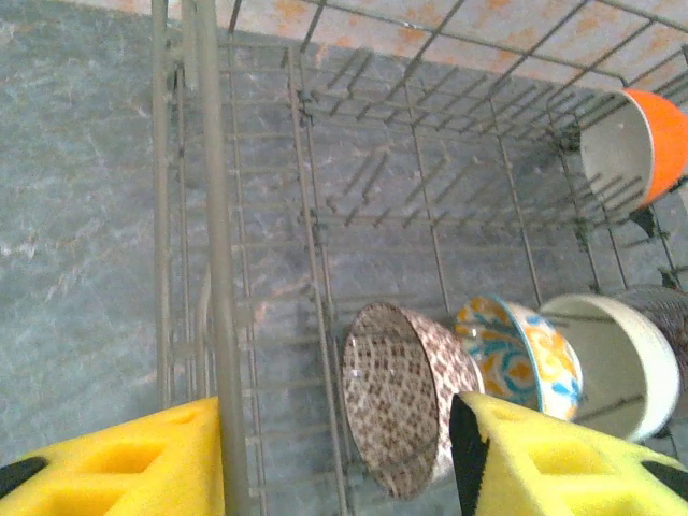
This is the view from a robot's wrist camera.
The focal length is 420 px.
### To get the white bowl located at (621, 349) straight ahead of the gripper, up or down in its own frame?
down

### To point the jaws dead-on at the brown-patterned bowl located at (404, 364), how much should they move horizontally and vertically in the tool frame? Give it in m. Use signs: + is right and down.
(+0.046, +0.139)

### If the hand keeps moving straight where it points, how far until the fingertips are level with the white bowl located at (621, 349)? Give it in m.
0.193

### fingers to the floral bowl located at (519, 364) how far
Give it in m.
0.286

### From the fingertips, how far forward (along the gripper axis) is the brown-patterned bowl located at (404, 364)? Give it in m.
0.184

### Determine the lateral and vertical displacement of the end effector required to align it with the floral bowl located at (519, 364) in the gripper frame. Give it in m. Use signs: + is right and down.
(+0.140, +0.151)

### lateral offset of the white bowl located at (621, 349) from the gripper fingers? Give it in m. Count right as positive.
+0.213

